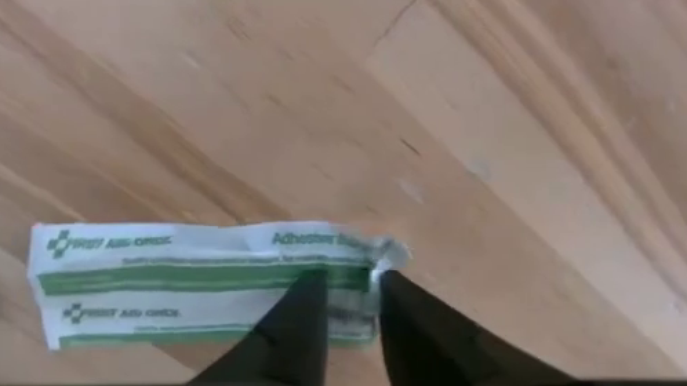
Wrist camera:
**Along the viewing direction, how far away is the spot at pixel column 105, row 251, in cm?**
8.8 cm.

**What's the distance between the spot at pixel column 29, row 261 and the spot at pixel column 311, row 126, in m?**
0.066 m.

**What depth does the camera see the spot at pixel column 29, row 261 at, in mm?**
88 mm.

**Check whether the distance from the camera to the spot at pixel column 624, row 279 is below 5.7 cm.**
No.

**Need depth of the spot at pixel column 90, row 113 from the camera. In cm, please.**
7.9 cm.

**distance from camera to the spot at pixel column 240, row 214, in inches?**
3.4 in.

